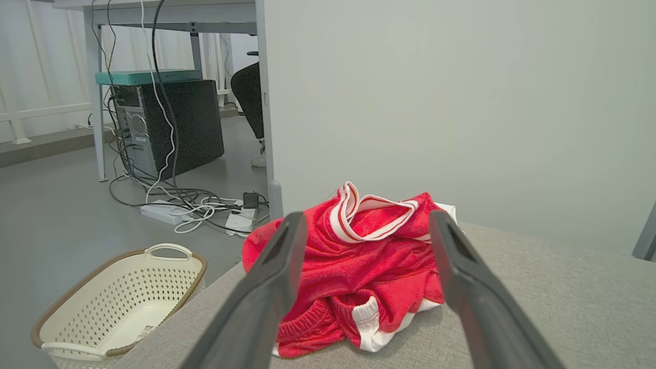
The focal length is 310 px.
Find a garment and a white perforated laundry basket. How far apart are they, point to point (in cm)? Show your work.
Garment: pixel (367, 279), depth ≈ 27.4 cm
White perforated laundry basket: pixel (107, 312), depth ≈ 71.2 cm
Offset in the image plane ≈ 66.0 cm
Depth offset = 71.2 - 27.4 = 43.8 cm
Distance = sqrt(offset in the image plane^2 + depth offset^2) = sqrt(66.0^2 + 43.8^2) = 79.2 cm
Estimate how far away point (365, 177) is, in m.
0.860
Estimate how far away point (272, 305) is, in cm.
7.3
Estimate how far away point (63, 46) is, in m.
1.933
